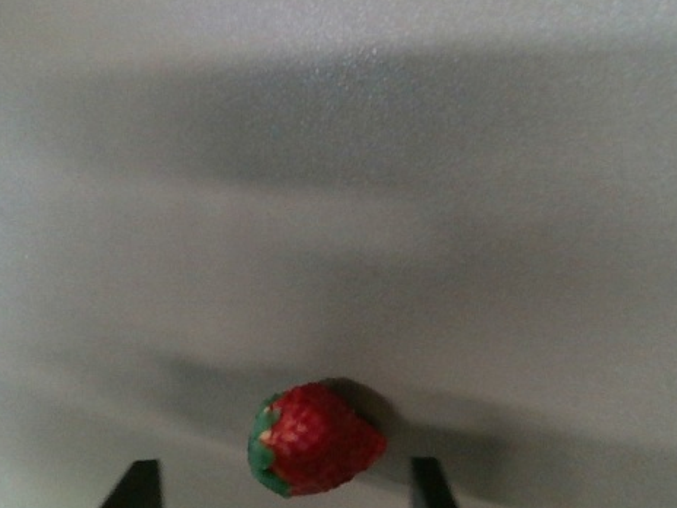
1. From where the camera sits, does the strawberry @ column 311, row 438 lie nearer than point column 571, row 95? Yes or no?
no
2. which one is more distant point column 213, row 247 or point column 434, row 281
point column 213, row 247
3. How far would I have to move to get from point column 213, row 247 to the strawberry @ column 311, row 438 in a straight line (cm)?
6.5
4. Which one's further back, point column 347, row 416 or point column 556, row 132?
point column 347, row 416
5. Out of point column 581, row 139 and point column 571, row 463, which one is the farther away?
point column 571, row 463
